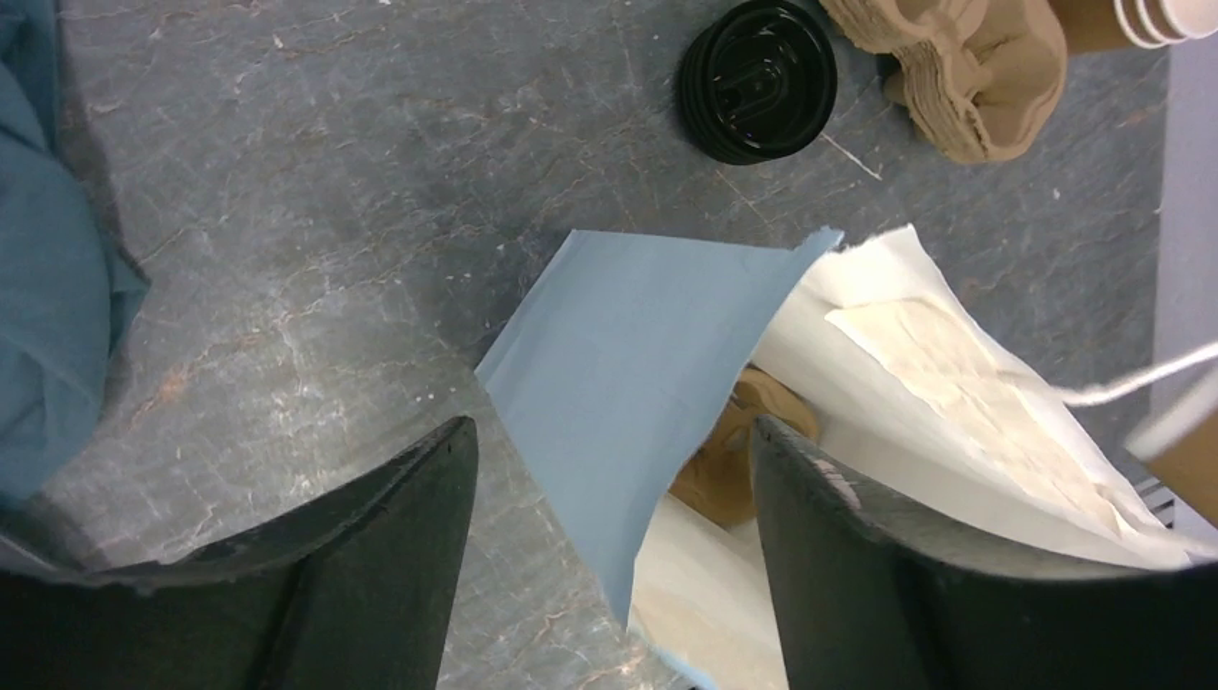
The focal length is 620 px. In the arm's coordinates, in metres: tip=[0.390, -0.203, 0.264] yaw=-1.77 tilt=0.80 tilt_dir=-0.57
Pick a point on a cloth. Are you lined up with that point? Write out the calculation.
Cloth: at (73, 291)
Where the gripper would land if it went straight down: (470, 319)
Gap right in the image ≈ -0.182 m
Gap up in the image ≈ 0.024 m
Image right, in the arm's axes = (cos(yaw), sin(yaw)) = (cos(-1.77), sin(-1.77)) = (-0.198, -0.980)
Image up, in the arm's axes = (-sin(yaw), cos(yaw)) = (0.980, -0.198)
Move = gap right × image right + gap up × image up = -0.182 × (-0.198, -0.980) + 0.024 × (0.980, -0.198) = (0.060, 0.174) m
Target = tip + move = (0.390, -0.203) + (0.060, 0.174) = (0.450, -0.029) m
Distance to move = √(0.060² + 0.174²) = 0.184 m
Lined up (within 0.02 m)? 0.184 ≥ 0.02, so no
